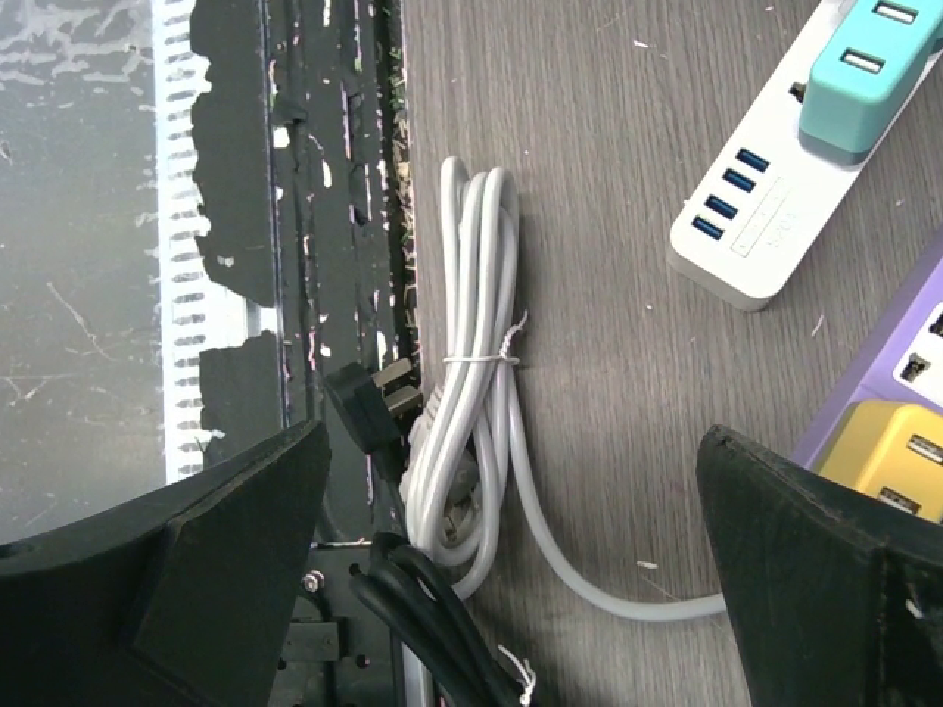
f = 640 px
### For a viewer looking at a mirror reflection of this photo, which item sits on the left-hand side, the plug at pixel (x=902, y=452) or the white power strip at pixel (x=741, y=264)?
the plug

### In a horizontally mirrored copy of this shot, the white power strip at pixel (x=741, y=264) sits on which side of the plug at pixel (x=902, y=452), right or left?
right

